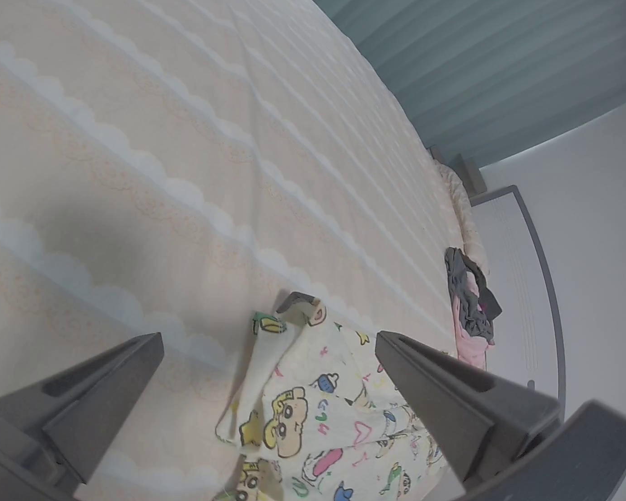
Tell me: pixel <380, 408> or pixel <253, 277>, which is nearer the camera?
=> pixel <253, 277>
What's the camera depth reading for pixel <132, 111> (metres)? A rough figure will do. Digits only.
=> 0.11
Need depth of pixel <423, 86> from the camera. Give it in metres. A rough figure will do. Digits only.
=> 1.16
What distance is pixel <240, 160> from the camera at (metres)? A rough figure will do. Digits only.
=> 0.17
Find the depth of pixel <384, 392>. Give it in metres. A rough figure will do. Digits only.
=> 0.25
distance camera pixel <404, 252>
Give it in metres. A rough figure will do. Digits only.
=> 0.41
